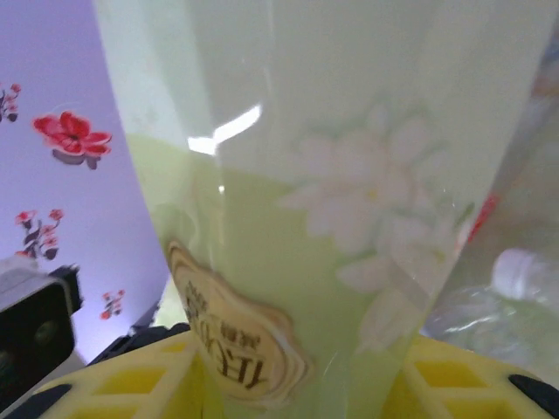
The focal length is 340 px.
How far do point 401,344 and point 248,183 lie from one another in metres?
0.042

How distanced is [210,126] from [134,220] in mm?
690

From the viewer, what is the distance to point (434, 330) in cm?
28.3

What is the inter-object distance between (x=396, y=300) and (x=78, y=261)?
2.333ft

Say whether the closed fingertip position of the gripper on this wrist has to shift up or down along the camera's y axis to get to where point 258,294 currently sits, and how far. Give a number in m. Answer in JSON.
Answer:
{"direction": "up", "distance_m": 0.022}

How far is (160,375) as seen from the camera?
0.224 feet

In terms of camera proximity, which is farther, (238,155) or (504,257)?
(504,257)

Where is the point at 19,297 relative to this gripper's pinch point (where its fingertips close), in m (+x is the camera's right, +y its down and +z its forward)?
(-0.106, -0.002, 0.040)

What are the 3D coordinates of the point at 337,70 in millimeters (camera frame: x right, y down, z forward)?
(8, -20, 49)

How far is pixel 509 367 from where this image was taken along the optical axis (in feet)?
0.215

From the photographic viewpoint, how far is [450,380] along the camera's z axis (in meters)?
0.069

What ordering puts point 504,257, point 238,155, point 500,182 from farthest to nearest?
point 500,182, point 504,257, point 238,155

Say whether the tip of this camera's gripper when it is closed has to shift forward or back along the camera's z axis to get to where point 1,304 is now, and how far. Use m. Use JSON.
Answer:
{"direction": "forward", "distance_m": 0.035}

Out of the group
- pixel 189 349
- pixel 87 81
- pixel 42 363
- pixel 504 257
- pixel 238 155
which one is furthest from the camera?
pixel 87 81

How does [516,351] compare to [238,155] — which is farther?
[516,351]

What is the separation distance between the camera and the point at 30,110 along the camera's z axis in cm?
53.8

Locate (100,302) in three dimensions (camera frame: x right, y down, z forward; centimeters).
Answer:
(-36.8, 18.7, 68.3)

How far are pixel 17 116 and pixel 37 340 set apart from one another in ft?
1.767

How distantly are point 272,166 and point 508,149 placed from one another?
29.2 centimetres

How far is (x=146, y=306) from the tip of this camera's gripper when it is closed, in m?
0.738

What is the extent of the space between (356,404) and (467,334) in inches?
9.74

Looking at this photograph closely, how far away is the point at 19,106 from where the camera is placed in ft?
1.737

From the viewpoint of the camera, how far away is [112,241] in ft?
2.183

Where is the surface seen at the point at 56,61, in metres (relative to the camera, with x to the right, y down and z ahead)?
(-0.362, -0.239, 0.540)

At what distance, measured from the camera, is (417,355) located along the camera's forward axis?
7.1 centimetres

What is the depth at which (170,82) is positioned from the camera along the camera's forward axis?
5.3 centimetres

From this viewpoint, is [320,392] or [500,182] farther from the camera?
[500,182]
